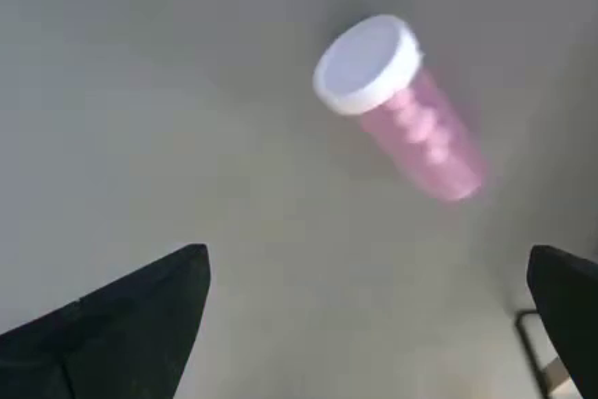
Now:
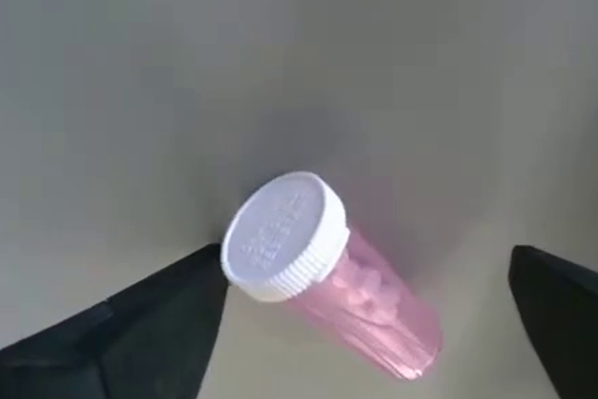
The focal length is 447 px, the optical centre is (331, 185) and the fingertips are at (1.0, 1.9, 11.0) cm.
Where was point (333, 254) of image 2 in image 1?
[402, 81]
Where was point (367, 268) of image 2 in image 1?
[427, 108]
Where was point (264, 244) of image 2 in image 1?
[351, 67]
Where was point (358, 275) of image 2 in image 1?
[418, 114]
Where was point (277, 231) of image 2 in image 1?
[361, 59]
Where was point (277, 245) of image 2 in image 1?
[360, 70]
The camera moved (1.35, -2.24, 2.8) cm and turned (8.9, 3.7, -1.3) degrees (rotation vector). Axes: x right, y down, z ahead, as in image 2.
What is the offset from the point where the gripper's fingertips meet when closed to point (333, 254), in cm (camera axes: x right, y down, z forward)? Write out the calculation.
Same point in image 1: (402, 81)
Lens distortion: small
Without the rotation = (402, 81) rotated by (-8.9, -3.7, 1.3) degrees = (373, 154)
Shift in y = 154 - 254 = -100 px
Pixels from centre = 154 - 185 = -31 px
Depth = (focal length * move down - pixels from centre * move ahead) / shift = (447 * (-2.24) - (-31) * 2.8) / (-100) = (-1001.28 - (-86.8)) / (-100) = -914.48 / (-100) = 9.1 cm
Right of the camera = (x - centre x) * depth / focal length = (333 - 331) * 9.1 / 447 = 0.0 cm
Down from the camera = (y - centre y) * depth / focal length = (254 - 185) * 9.1 / 447 = 1.4 cm
From the fingertips = (right, down, depth) - fingertips = (0.0, 1.4, 9.1) - (1.0, 1.9, 11.0) = (-1.0, -0.5, -1.9) cm
Between the fingers? maybe
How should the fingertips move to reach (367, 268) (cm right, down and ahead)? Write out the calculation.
Same point in image 1: (427, 108)
Lens distortion: small
Without the rotation = (427, 108) rotated by (-8.9, -3.7, 1.3) degrees = (397, 180)
Shift in y = 180 - 268 = -88 px
Pixels from centre = 180 - 185 = -5 px
Depth = (focal length * move down - pixels from centre * move ahead) / shift = (447 * (-2.24) - (-5) * 2.8) / (-88) = (-1001.28 - (-14)) / (-88) = -987.28 / (-88) = 11.2 cm
Right of the camera = (x - centre x) * depth / focal length = (367 - 331) * 11.2 / 447 = 0.9 cm
Down from the camera = (y - centre y) * depth / focal length = (268 - 185) * 11.2 / 447 = 2.1 cm
From the fingertips = (right, down, depth) - fingertips = (0.9, 2.1, 11.2) - (1.0, 1.9, 11.0) = (-0.1, 0.2, 0.2) cm
Between the fingers? yes
